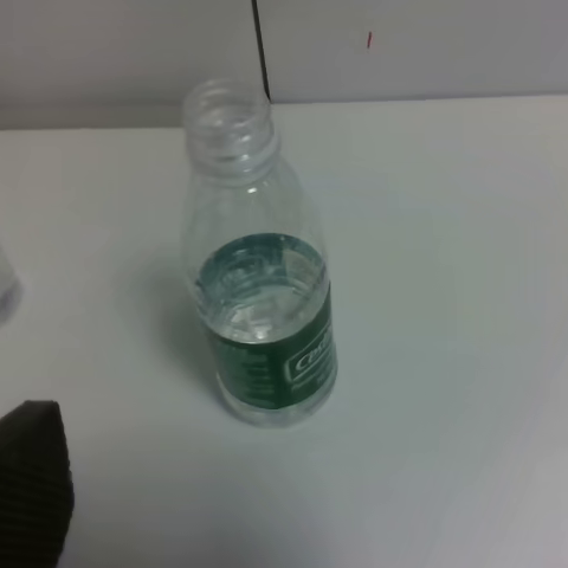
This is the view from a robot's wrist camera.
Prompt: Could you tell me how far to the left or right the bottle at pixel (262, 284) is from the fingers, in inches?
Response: Left 0.9 in.

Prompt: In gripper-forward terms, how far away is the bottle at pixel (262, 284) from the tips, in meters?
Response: 0.157 m.

